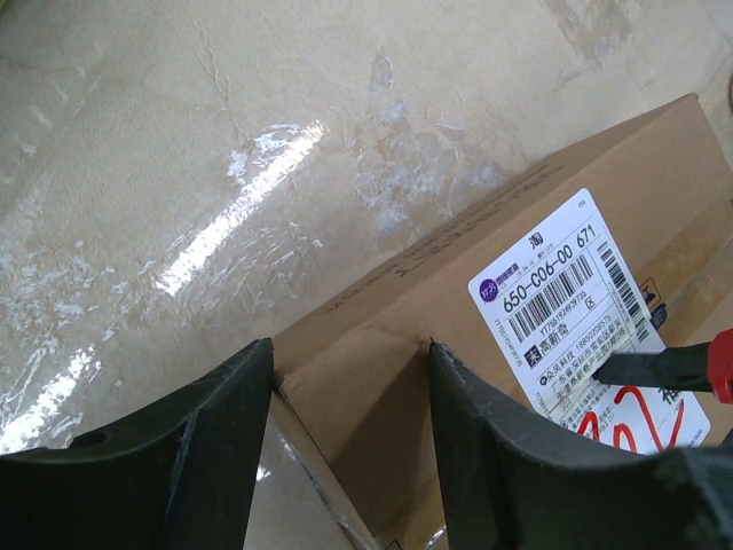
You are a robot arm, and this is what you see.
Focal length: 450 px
1. Distance of the spot at (236, 30) from the lens?
22.7 cm
2. Which has more distance from the camera: the spot at (83, 167) or the spot at (401, 334)?
the spot at (83, 167)
3. From the spot at (126, 332), how far is the spot at (141, 466)?
15.4 cm
4. If you stretched a string from the spot at (401, 334) straight to the spot at (83, 167), how long would it be?
16.0 cm
5. From where the camera is, is the spot at (141, 466) the more distant one compared to the spot at (181, 240)?
no
6. Camera distance of the spot at (126, 332)?
19.6 cm
7. I want to know how far the spot at (698, 324) is from the camera.
20.7 cm
